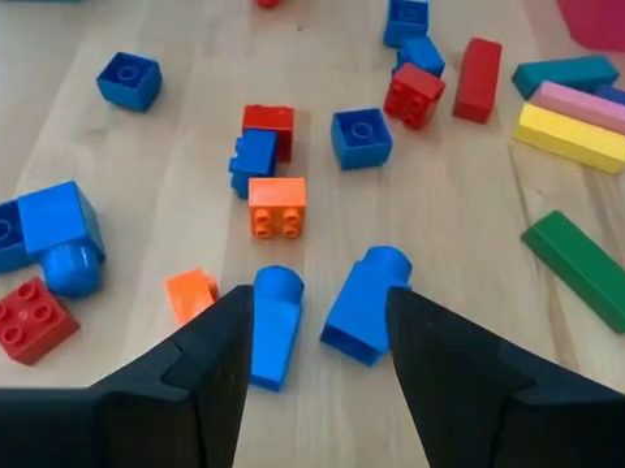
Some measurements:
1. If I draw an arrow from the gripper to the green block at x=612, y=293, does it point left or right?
right
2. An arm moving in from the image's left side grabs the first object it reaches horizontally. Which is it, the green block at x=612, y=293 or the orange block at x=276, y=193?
the orange block
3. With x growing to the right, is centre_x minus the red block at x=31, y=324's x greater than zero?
yes
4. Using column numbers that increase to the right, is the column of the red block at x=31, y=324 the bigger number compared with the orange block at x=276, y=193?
no
